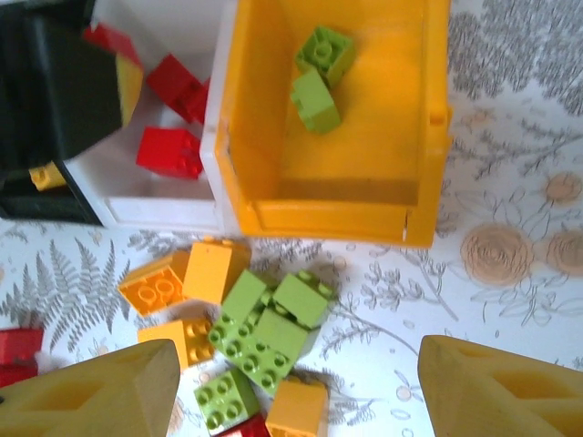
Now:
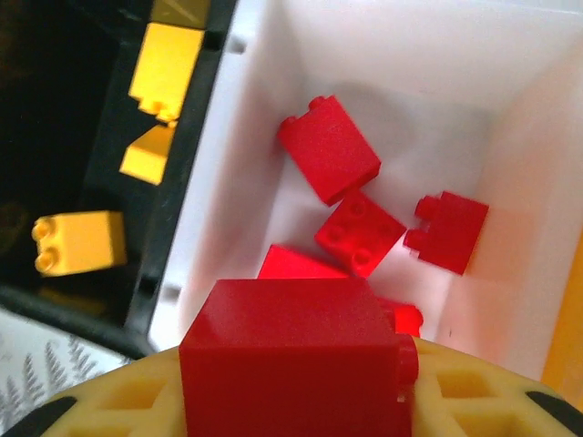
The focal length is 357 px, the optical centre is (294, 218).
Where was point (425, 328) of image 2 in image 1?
hidden
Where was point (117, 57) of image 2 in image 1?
hidden
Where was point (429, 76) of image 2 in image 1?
[212, 25]
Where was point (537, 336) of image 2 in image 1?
[217, 92]
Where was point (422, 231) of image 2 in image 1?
hidden
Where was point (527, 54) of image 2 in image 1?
out of view
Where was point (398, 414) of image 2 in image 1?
on the gripper
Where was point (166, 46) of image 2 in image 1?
hidden
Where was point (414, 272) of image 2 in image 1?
hidden
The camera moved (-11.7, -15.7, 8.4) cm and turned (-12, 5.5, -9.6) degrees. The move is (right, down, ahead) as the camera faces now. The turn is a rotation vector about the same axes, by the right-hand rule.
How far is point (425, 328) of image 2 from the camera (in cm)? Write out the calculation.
Match in image 1: hidden, so can't triangulate
Depth ≈ 17.8 cm
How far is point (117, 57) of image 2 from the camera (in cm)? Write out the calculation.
Match in image 1: hidden, so can't triangulate
Depth ≈ 21.5 cm
